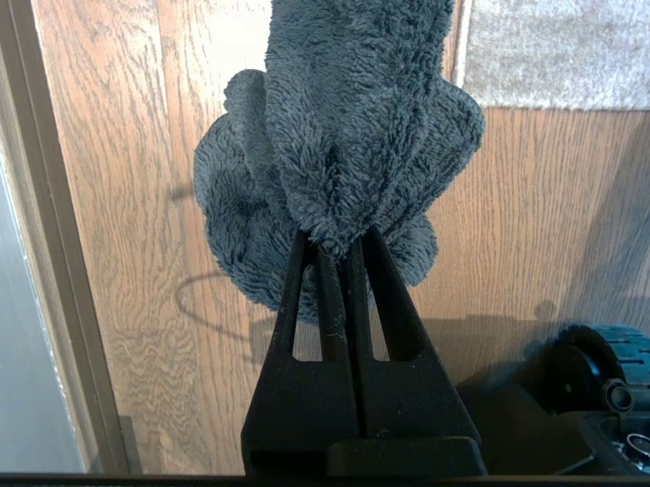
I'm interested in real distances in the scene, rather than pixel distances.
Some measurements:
need distance pixel (x=125, y=386) to pixel (x=159, y=291)
Roughly is fine.
16 centimeters
need distance pixel (x=114, y=129) to pixel (x=72, y=78)
Roughly is fine.
6 centimeters
need distance pixel (x=246, y=318) to pixel (x=143, y=266)
Roughly is fine.
14 centimeters
